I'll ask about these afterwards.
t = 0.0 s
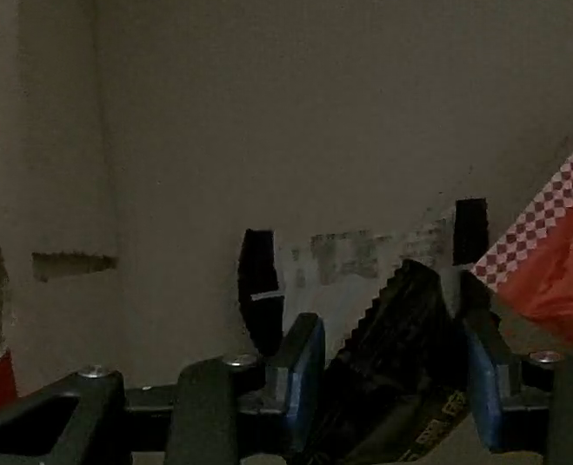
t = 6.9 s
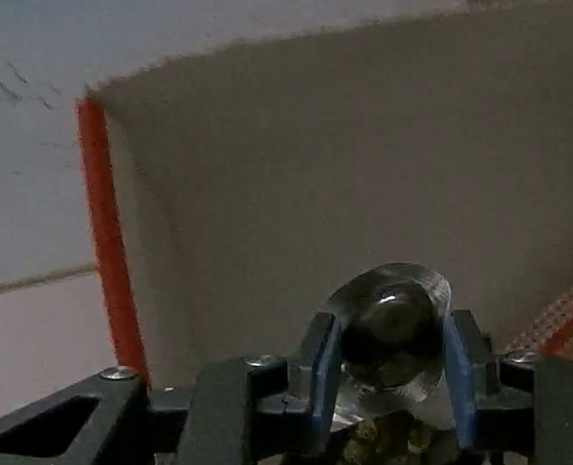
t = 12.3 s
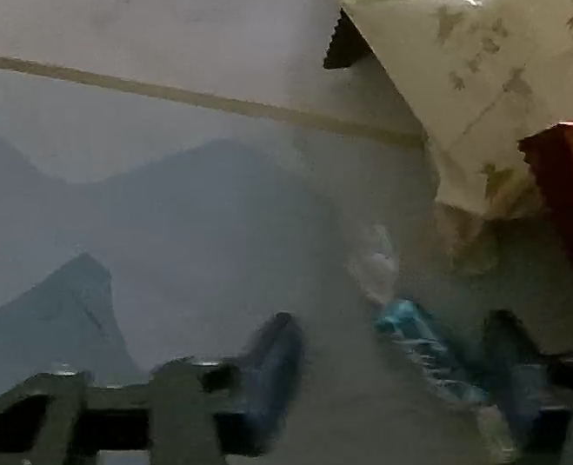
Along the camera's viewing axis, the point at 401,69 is fourteen centimetres out.
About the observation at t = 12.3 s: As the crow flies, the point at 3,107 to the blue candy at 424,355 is fifteen centimetres.
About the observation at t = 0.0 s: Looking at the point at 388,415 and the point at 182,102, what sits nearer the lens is the point at 388,415.
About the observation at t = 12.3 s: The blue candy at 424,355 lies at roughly sixteen centimetres from the camera.
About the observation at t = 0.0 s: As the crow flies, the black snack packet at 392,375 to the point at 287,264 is seven centimetres.
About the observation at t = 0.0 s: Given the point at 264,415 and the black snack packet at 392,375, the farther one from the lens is the black snack packet at 392,375.
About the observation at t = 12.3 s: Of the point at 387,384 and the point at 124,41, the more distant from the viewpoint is the point at 124,41.
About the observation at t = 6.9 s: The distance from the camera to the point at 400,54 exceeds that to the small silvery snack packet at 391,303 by seven centimetres.
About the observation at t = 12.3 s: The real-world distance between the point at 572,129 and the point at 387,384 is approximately eight centimetres.
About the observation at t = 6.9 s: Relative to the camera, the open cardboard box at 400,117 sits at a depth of twenty-seven centimetres.
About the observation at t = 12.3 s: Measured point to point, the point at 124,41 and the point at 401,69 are nine centimetres apart.
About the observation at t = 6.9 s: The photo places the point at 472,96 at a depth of twenty-six centimetres.
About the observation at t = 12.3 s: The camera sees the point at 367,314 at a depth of seventeen centimetres.
